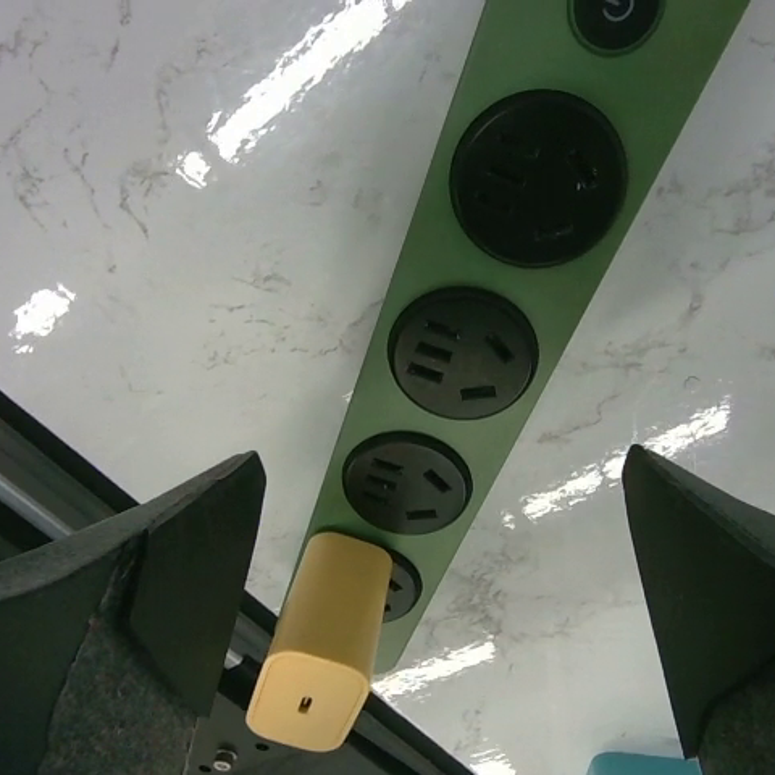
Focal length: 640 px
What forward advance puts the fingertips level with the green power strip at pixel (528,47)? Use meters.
Around 0.045 meters forward.
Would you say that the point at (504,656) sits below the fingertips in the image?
Yes.
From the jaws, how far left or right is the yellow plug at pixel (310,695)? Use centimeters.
Roughly 3.3 centimeters left.
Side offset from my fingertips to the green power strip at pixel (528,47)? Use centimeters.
Something like 1.7 centimeters right.
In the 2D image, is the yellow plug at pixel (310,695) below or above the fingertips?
The yellow plug at pixel (310,695) appears below the fingertips in the 2D image.
